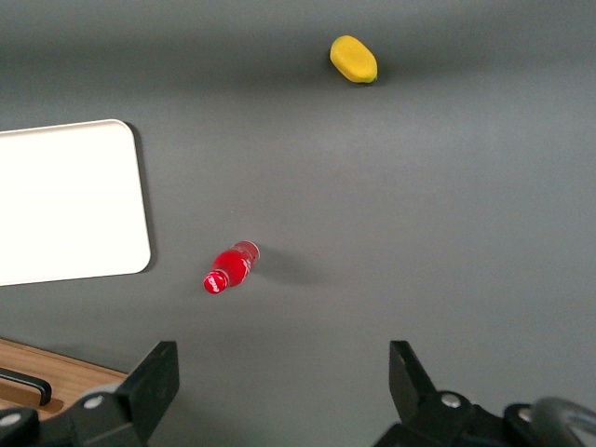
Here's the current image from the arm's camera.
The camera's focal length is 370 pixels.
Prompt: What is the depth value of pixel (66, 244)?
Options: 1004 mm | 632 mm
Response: 632 mm

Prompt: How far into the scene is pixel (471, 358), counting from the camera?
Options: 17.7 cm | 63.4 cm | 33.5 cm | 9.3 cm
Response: 63.4 cm

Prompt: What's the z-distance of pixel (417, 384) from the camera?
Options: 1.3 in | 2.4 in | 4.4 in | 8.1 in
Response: 4.4 in

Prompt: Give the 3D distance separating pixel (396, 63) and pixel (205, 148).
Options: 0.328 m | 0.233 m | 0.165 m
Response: 0.328 m

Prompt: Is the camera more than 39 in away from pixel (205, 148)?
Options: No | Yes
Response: No

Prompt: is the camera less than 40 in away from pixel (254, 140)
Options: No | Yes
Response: Yes

